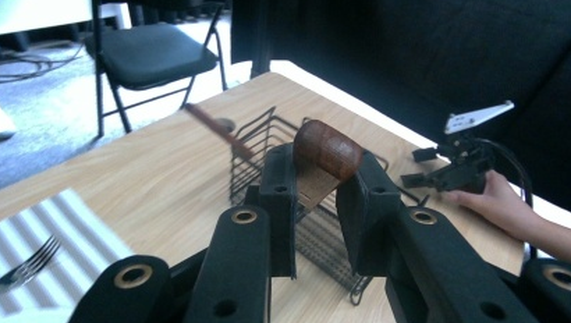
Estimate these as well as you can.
[INFO] nearer item, point x=142, y=187 vs point x=265, y=70: point x=142, y=187
[INFO] point x=201, y=238/point x=31, y=153 farther from lens: point x=31, y=153
[INFO] measured depth of point x=393, y=201: 7.6 centimetres
[INFO] closest between point x=418, y=114 and point x=109, y=192: point x=109, y=192
[INFO] measured distance point x=31, y=153 to point x=201, y=238: 125.9 centimetres
